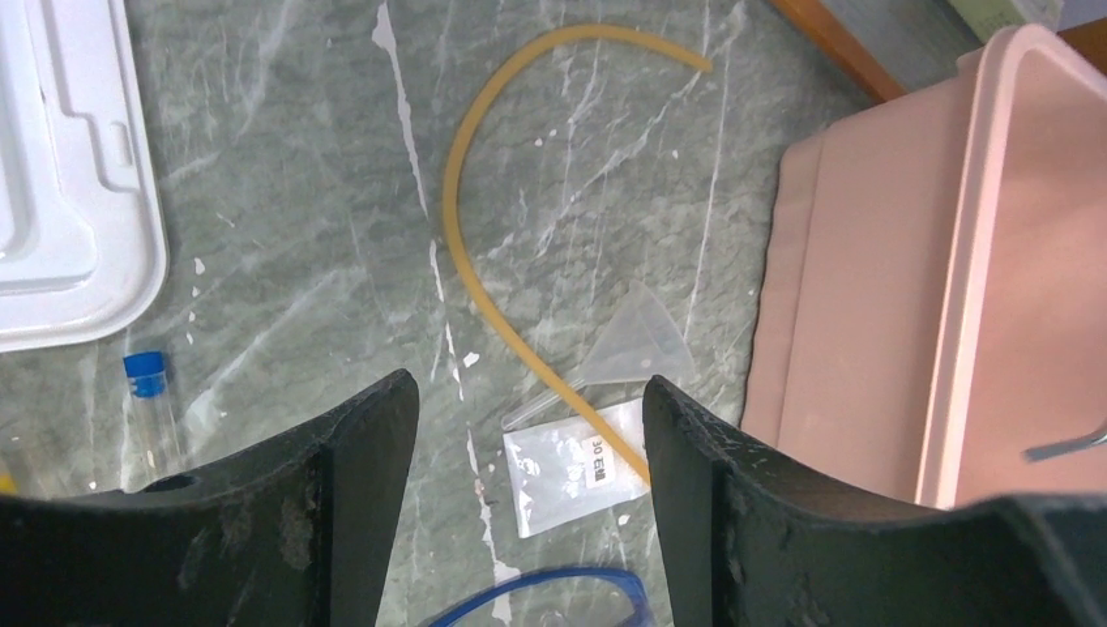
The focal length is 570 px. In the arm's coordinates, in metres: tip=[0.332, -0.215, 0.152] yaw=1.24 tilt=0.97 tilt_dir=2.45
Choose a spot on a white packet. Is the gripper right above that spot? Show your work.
White packet: at (575, 480)
Going straight down, the gripper lands at: (403, 349)
Error right in the image ≈ 0.098 m
Error up in the image ≈ -0.075 m
Image right, in the arm's axes = (cos(yaw), sin(yaw)) = (cos(1.24), sin(1.24)) = (0.325, 0.946)
Image up, in the arm's axes = (-sin(yaw), cos(yaw)) = (-0.946, 0.325)
Move = error right × image right + error up × image up = 0.098 × (0.325, 0.946) + (-0.075) × (-0.946, 0.325) = (0.103, 0.068) m
New position = tip + move = (0.332, -0.215) + (0.103, 0.068) = (0.435, -0.147) m
Distance to move = √(0.103² + 0.068²) = 0.123 m
Lined up (within 0.02 m)? 0.123 ≥ 0.02, so no
